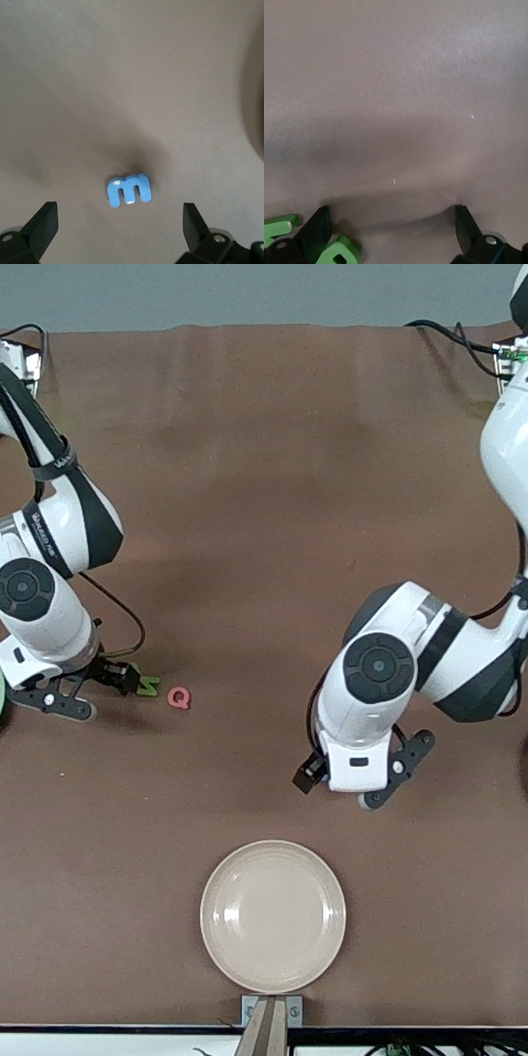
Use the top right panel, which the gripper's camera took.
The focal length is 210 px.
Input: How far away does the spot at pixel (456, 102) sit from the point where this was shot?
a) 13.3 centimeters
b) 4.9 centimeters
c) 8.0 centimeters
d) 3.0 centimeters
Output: a
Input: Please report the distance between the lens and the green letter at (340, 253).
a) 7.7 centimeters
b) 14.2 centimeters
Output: b
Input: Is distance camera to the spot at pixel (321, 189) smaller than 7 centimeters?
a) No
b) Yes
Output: a
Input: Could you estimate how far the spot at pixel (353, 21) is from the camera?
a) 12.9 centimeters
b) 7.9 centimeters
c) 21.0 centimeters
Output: a
